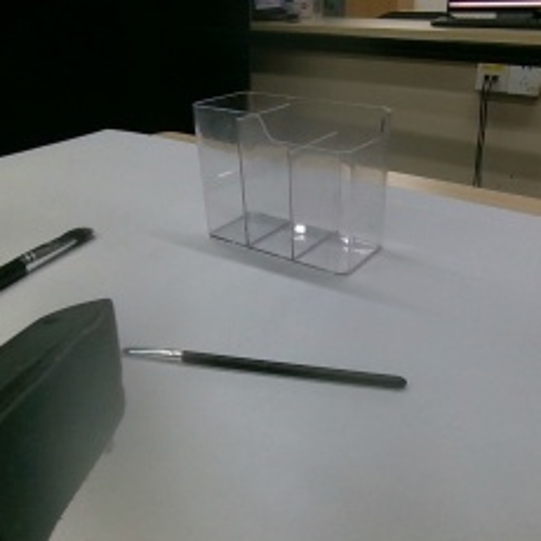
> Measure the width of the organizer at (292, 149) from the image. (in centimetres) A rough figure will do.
13
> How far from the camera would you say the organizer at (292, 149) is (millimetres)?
317
